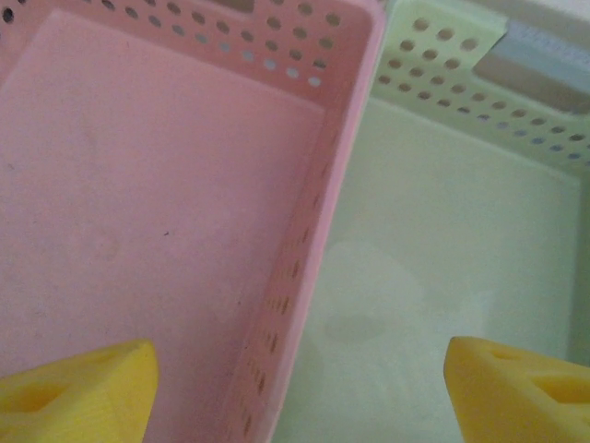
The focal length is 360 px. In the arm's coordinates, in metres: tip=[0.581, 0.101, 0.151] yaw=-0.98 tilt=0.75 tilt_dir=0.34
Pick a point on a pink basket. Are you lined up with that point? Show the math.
Pink basket: pixel (138, 185)
Going straight down, the gripper lands at: (281, 348)
Error right in the image ~ -0.071 m
Error up in the image ~ 0.088 m
Image right, in the arm's axes = (cos(yaw), sin(yaw)) = (cos(-0.98), sin(-0.98)) = (0.557, -0.830)
Image up, in the arm's axes = (-sin(yaw), cos(yaw)) = (0.830, 0.557)
Move = error right * image right + error up * image up = -0.071 * (0.557, -0.830) + 0.088 * (0.830, 0.557) = (0.033, 0.108) m
Target = tip + move = (0.581, 0.101) + (0.033, 0.108) = (0.614, 0.209) m
Length of the move = sqrt(0.033**2 + 0.108**2) = 0.113 m
Lined up (within 0.02 m)? 0.113 >= 0.02, so no
